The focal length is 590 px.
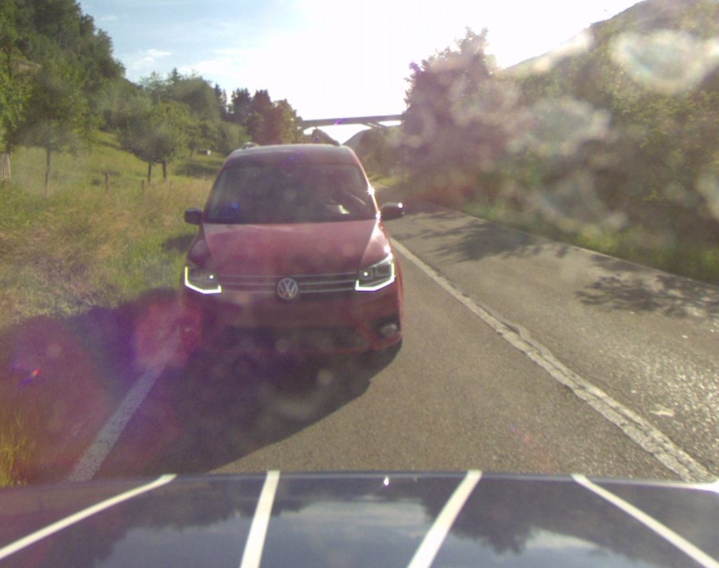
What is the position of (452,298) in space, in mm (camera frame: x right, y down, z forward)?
(1078, 127, 7746)

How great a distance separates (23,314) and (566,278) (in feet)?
23.1

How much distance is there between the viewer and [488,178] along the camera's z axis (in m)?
27.4

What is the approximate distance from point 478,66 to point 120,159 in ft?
95.6

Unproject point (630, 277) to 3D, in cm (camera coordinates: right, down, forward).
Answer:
(361, -18, 889)

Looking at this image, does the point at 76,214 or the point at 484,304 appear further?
the point at 76,214

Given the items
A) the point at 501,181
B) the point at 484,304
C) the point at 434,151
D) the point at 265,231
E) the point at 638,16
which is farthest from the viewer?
the point at 434,151

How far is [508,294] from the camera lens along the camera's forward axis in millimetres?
7902

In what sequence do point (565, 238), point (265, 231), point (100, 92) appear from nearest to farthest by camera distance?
point (265, 231) → point (565, 238) → point (100, 92)

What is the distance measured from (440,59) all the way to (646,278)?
24.7 metres

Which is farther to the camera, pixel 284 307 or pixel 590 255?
pixel 590 255

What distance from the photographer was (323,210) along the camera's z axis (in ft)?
20.1

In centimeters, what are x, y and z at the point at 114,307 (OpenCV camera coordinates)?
(-288, 27, 677)

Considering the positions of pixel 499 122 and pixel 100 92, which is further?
pixel 100 92

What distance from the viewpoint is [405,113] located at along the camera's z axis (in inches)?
1278

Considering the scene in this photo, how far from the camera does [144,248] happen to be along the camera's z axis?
10.0 m

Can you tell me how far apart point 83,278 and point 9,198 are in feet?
16.3

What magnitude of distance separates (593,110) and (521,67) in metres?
16.7

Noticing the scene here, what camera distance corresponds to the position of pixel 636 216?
15761 mm

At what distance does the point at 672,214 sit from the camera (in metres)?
12.8

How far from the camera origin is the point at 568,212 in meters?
16.1

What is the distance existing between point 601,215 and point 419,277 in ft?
29.5

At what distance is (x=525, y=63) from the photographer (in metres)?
31.7
